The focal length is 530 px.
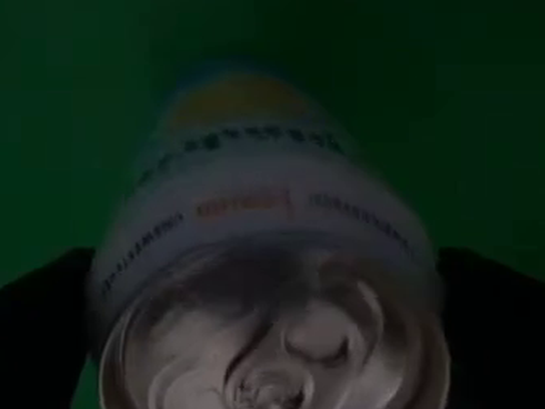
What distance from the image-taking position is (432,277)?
0.10 m

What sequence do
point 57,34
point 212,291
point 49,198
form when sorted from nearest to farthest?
point 212,291
point 57,34
point 49,198

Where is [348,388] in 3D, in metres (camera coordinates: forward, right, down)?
(0.091, 0.012, 0.030)

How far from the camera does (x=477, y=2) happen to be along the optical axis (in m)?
0.17

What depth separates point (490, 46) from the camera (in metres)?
0.18

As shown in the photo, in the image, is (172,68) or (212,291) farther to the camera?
(172,68)

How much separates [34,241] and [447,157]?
16.6 centimetres

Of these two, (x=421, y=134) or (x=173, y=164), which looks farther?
(x=421, y=134)

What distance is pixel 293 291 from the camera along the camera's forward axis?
0.262ft

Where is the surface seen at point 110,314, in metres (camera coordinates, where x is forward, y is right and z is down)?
(0.080, -0.025, 0.017)

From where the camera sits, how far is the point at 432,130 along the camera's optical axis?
0.19 m

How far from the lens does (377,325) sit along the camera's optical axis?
86 mm

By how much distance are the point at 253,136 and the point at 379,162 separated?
0.11 meters

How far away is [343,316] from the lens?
84 millimetres

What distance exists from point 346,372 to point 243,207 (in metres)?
0.03

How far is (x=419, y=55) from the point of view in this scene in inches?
7.02

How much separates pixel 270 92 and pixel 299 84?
2.7 cm

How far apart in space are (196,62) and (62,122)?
0.187ft

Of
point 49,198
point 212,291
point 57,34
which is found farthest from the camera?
point 49,198

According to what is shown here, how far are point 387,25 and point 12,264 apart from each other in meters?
0.18

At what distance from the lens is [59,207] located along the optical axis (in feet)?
0.68

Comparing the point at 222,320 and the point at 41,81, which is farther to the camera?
the point at 41,81

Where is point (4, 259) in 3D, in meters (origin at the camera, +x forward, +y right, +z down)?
(0.217, -0.116, 0.024)
